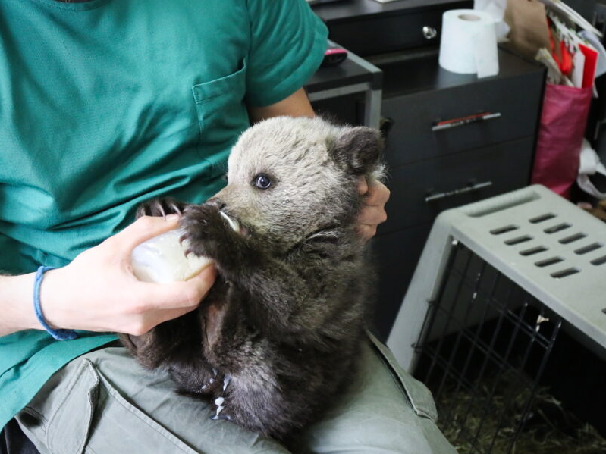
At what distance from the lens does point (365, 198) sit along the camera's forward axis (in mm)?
1317

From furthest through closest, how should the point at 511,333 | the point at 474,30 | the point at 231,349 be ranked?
the point at 511,333
the point at 474,30
the point at 231,349

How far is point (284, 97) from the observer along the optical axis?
4.77ft

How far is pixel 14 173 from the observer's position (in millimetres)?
1108

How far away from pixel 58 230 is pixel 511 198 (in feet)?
4.11

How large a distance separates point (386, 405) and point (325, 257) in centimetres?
29

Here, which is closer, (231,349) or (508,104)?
(231,349)

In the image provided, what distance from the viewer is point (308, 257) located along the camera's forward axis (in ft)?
3.94

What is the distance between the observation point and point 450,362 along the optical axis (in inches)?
83.6

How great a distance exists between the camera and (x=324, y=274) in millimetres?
1192

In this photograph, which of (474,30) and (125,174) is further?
(474,30)

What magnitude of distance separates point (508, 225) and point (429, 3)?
808 mm

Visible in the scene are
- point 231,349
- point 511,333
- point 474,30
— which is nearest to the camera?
point 231,349

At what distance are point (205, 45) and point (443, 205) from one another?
50.7 inches

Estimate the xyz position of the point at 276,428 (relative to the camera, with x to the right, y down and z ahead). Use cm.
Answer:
(-4, 33, 117)

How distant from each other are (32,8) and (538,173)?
1.86 meters

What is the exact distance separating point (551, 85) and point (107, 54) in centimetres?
163

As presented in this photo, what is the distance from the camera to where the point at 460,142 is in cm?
223

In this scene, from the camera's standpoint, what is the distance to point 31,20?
1094 millimetres

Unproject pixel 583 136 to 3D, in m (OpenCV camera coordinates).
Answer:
(0.96, -0.31, 2.47)

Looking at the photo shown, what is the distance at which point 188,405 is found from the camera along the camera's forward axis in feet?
3.85

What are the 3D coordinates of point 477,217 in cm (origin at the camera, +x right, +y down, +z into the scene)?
(45, -2, 188)

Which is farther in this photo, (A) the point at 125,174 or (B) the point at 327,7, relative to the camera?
(B) the point at 327,7
